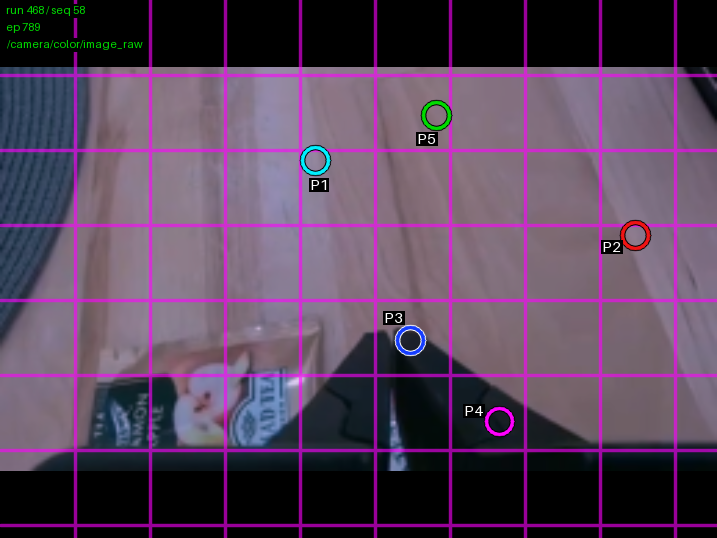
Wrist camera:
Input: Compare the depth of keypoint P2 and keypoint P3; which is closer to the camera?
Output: Keypoint P3 sits closer.
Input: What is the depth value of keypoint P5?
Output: 17.5 cm.
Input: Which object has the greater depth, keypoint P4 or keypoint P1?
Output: It would be keypoint P1.
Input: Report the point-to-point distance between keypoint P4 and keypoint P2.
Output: Roughly 11.2 cm.
